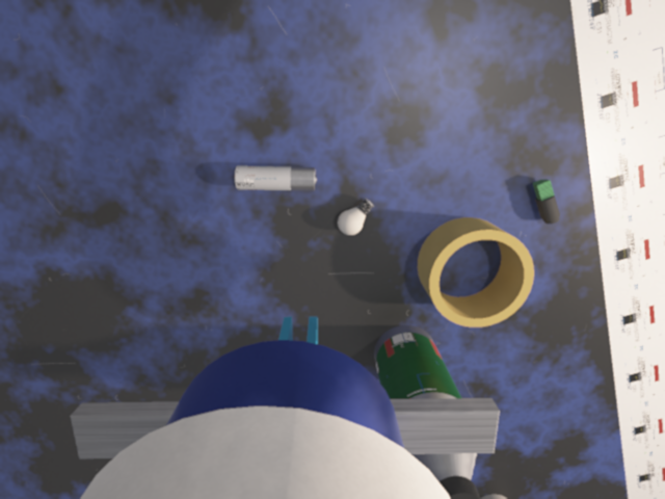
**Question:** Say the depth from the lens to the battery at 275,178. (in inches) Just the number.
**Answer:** 13.7

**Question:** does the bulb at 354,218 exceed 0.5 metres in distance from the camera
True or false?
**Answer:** False.

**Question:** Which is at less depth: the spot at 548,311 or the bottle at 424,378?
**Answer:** bottle at 424,378

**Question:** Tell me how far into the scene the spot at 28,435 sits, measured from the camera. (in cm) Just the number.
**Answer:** 45.0

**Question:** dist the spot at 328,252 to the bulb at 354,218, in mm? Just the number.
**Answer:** 50

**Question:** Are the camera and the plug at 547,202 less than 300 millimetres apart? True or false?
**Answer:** False.

